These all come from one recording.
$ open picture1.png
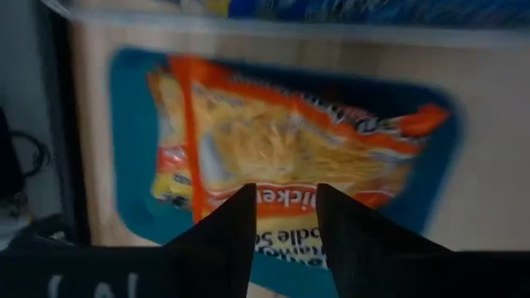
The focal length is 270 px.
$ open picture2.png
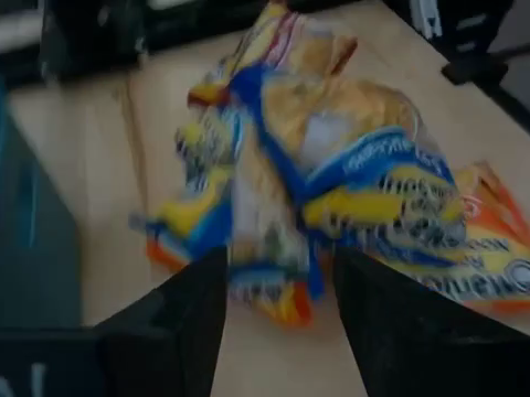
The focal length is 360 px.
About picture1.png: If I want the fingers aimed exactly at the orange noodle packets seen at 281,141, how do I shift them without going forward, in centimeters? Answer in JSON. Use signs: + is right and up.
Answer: {"right_cm": 0, "up_cm": 2}
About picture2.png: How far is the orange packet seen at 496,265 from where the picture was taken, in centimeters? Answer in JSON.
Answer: {"result_cm": 20}
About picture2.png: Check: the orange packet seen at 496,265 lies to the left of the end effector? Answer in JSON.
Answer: {"result": false}
